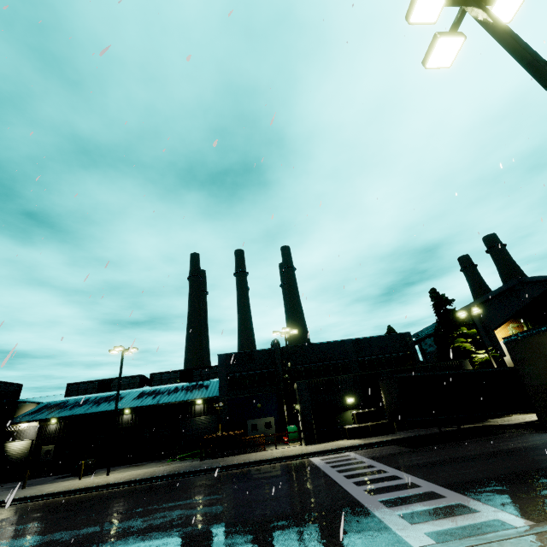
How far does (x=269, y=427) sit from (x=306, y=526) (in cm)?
2499

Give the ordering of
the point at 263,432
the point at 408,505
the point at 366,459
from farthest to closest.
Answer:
the point at 263,432, the point at 366,459, the point at 408,505

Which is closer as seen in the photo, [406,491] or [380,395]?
[406,491]

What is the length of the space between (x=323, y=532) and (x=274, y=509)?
284 cm

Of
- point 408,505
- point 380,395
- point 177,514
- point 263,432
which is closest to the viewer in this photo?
point 408,505

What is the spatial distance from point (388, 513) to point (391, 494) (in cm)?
177

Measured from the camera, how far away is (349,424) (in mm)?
23828

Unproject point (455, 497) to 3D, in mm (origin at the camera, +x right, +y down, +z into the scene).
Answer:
(5432, 6684, 8180)

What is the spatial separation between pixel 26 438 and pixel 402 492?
146 feet

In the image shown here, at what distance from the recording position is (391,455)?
15.6m

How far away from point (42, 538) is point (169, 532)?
5283mm

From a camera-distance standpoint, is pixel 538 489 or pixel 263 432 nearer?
pixel 538 489

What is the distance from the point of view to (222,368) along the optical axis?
32.8 metres

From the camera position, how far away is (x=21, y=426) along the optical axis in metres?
33.1

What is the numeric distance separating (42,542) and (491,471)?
1606cm

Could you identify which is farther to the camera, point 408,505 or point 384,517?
point 408,505

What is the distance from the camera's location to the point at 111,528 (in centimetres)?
972

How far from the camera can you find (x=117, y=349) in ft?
82.0

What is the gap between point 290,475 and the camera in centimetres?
1404

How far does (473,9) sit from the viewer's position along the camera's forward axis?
5.58 meters

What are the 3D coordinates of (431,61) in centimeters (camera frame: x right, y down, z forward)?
(386, -517, 669)

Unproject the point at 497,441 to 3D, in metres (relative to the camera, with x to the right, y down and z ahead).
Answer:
(12.46, 9.36, 15.24)

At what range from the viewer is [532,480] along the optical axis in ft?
28.2
